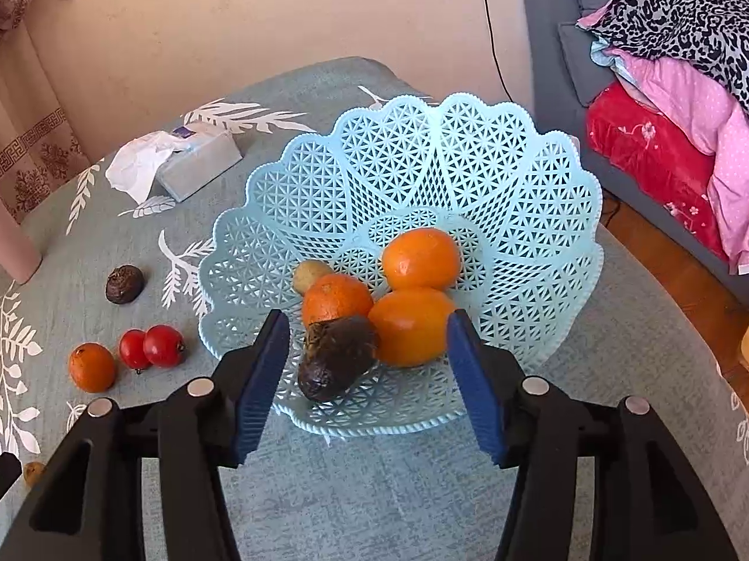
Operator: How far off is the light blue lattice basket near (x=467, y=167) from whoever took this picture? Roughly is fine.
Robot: Approx. 231mm
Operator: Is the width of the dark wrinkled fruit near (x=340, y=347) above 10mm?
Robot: Yes
